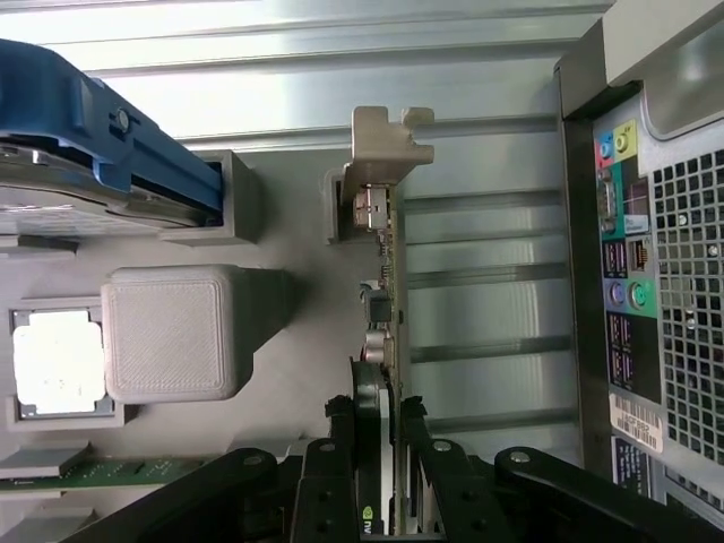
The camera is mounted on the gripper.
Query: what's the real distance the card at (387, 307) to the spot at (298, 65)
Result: 15.4 cm.
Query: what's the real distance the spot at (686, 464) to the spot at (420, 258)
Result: 14.3 cm.
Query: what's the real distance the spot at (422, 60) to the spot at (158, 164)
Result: 16.2 cm.
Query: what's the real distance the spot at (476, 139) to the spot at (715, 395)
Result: 15.4 cm.
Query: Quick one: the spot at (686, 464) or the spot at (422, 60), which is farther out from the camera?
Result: The spot at (422, 60).
